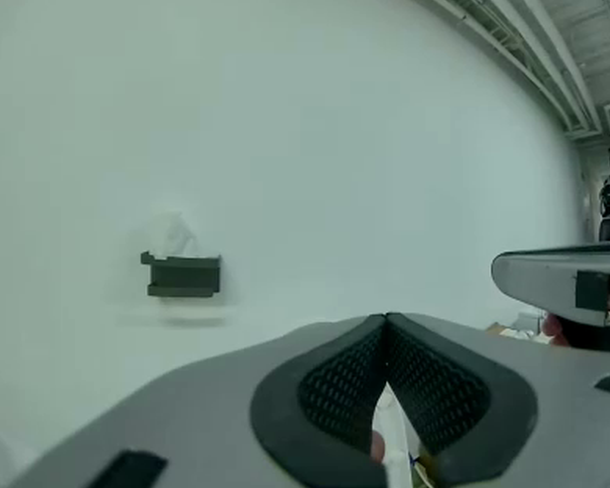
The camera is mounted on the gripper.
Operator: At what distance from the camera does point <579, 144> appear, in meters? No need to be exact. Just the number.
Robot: 1.90
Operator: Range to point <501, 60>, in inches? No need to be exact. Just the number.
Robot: 41
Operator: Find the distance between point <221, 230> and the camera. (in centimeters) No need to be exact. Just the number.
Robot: 60
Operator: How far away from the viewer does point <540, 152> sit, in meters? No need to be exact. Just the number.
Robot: 1.22
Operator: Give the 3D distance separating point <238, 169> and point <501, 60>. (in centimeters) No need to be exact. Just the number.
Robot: 206
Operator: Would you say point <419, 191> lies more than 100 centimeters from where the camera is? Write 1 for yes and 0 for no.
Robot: 0
